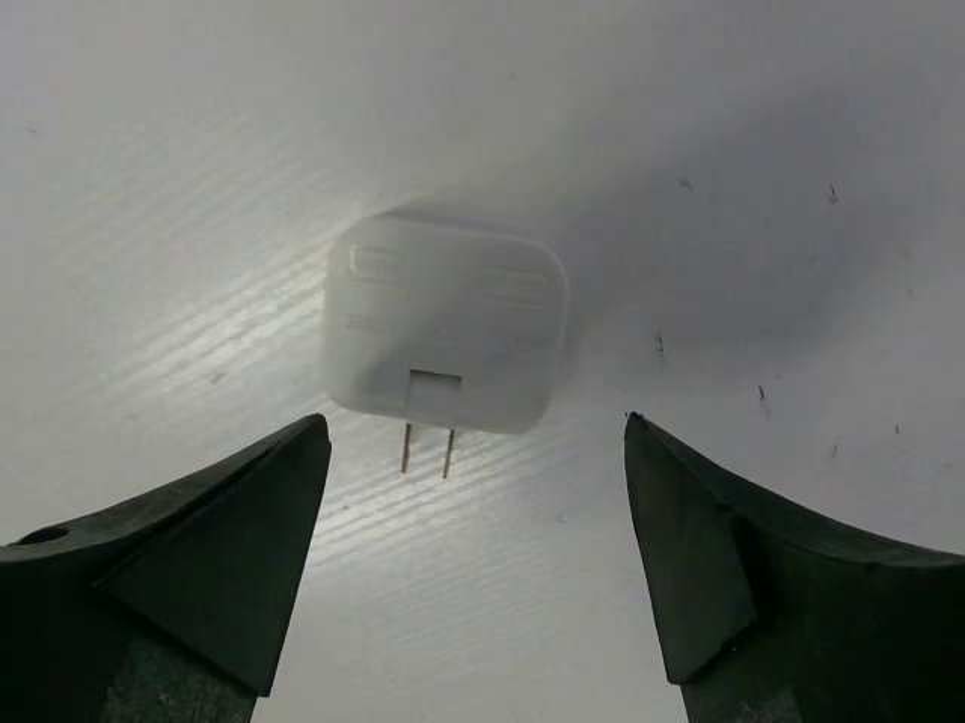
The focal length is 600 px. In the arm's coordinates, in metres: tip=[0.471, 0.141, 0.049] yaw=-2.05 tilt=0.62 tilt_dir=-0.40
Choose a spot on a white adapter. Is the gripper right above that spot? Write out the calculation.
White adapter: pixel (447, 315)
Going straight down, the gripper lands at: (479, 408)
Offset right in the image ≈ -0.009 m
Offset up in the image ≈ 0.026 m
Image right, in the arm's axes = (cos(yaw), sin(yaw)) = (cos(-2.05), sin(-2.05)) = (-0.461, -0.887)
Image up, in the arm's axes = (-sin(yaw), cos(yaw)) = (0.887, -0.461)
Move = offset right * image right + offset up * image up = -0.009 * (-0.461, -0.887) + 0.026 * (0.887, -0.461) = (0.027, -0.004) m
New position = tip + move = (0.471, 0.141) + (0.027, -0.004) = (0.498, 0.137) m
Length of the move = sqrt(0.027^2 + (-0.004)^2) = 0.027 m
Lined up (within 0.02 m)? 0.027 >= 0.02, so no
